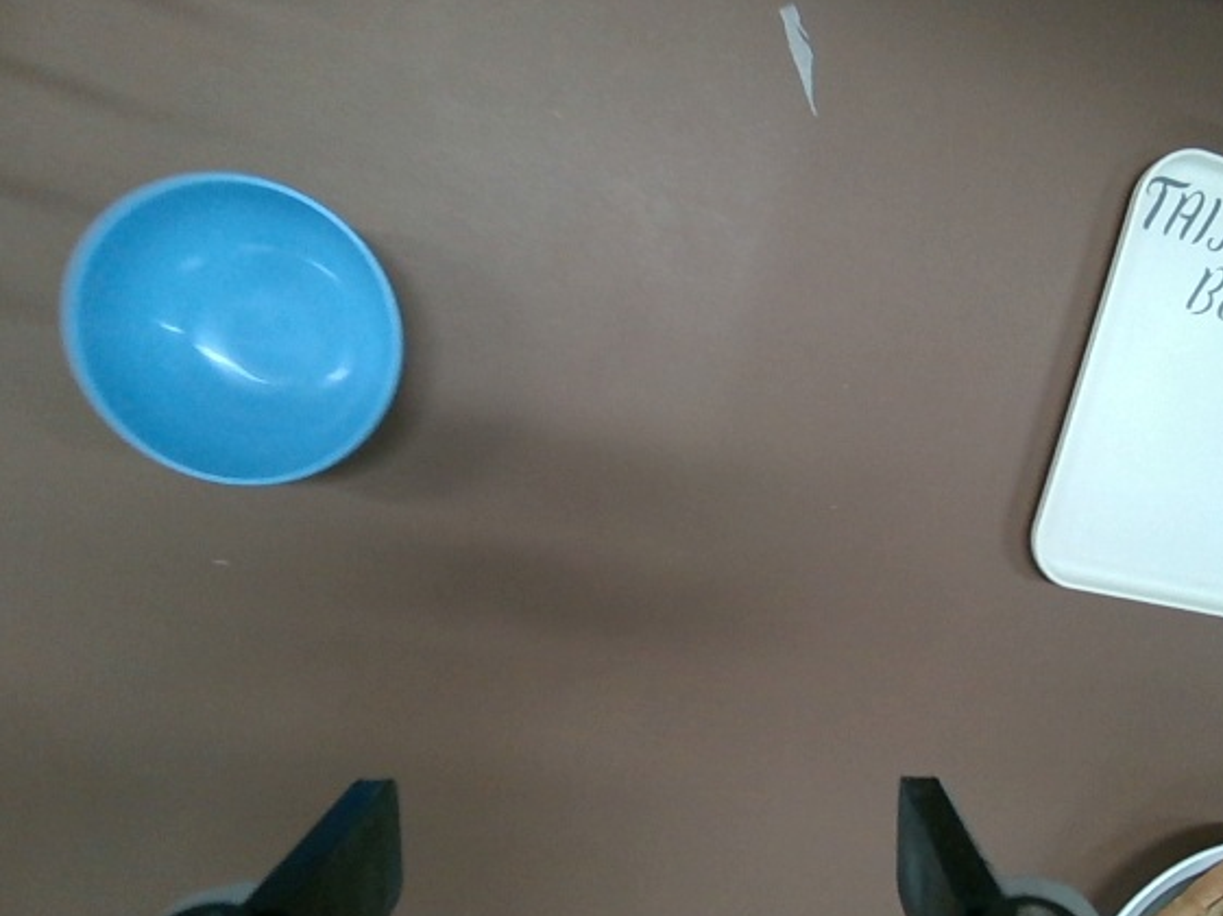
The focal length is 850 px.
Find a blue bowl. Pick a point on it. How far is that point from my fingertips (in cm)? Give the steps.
Where the fingertips would meet: pixel (651, 796), depth ≈ 16.4 cm
Blue bowl: pixel (229, 315), depth ≈ 39.4 cm
Forward = object depth - fingertip depth = 39.4 - 16.4 = 23.0 cm
Right of the fingertips ≈ -21.3 cm
Down from the fingertips ≈ -13.8 cm
Distance = √(forward² + right² + down²) = √(23.0² + (-21.3)² + (-13.8)²) = 34.3 cm
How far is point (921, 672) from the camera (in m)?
0.520
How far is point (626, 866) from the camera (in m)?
0.510
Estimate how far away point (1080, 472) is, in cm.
51.0
